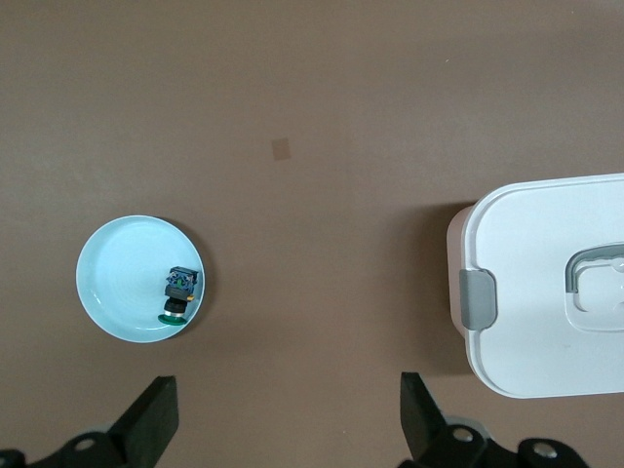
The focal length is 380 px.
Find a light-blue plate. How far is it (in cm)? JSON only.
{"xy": [127, 260], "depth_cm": 55.3}
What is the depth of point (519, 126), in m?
0.528
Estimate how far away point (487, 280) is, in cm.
39.4
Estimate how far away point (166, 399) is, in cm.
13.9
